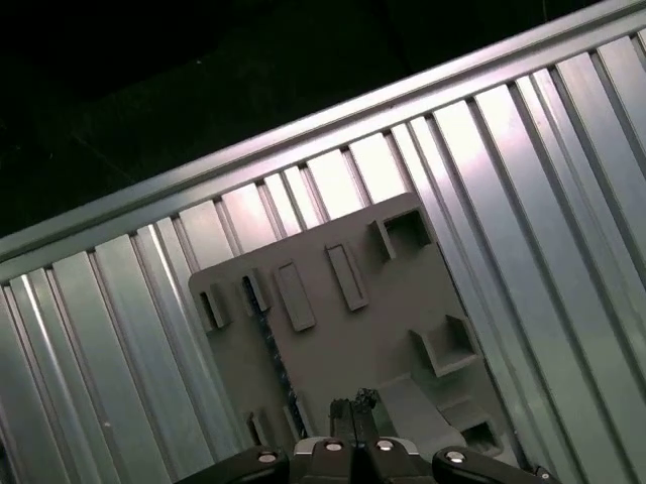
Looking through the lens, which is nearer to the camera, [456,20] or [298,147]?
[298,147]

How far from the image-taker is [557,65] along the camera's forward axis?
0.351 metres

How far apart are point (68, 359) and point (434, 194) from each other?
0.345m

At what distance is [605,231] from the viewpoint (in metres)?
0.343

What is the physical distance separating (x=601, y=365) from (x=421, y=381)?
0.156 metres

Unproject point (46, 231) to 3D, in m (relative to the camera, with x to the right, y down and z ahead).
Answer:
(-0.239, -0.013, 0.342)

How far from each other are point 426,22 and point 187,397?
1.188 m

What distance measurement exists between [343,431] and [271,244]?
22.2cm

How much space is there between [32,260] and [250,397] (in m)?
0.223

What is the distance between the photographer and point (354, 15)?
45.13 inches

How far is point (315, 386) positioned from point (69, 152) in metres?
1.146

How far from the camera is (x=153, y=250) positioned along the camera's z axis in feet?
1.128

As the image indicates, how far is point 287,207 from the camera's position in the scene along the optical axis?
1.134ft

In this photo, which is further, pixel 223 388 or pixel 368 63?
pixel 368 63

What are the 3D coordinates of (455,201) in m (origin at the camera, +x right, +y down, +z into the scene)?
(0.115, -0.039, 0.345)

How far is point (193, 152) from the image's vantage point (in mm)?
1126

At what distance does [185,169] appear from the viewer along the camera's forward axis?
0.345 m

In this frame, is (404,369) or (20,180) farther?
(20,180)

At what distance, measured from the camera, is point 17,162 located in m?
1.127

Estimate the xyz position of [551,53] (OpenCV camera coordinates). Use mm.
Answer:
(203, -171, 351)

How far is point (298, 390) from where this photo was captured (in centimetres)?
33.0
